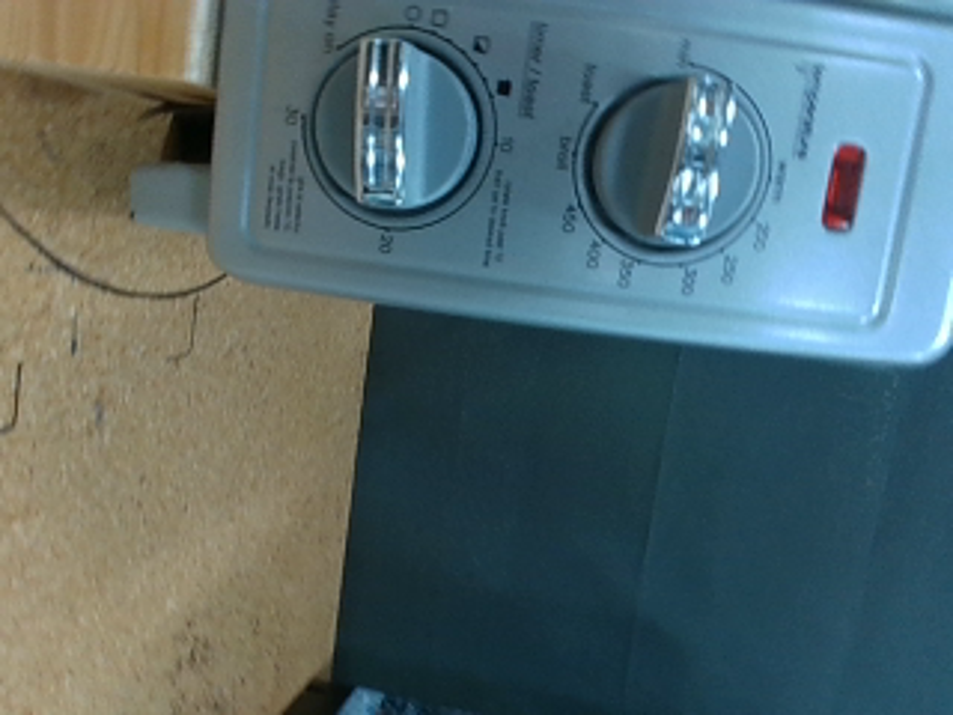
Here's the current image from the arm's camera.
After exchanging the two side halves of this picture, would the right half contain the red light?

no

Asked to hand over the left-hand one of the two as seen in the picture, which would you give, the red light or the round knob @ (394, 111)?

the round knob

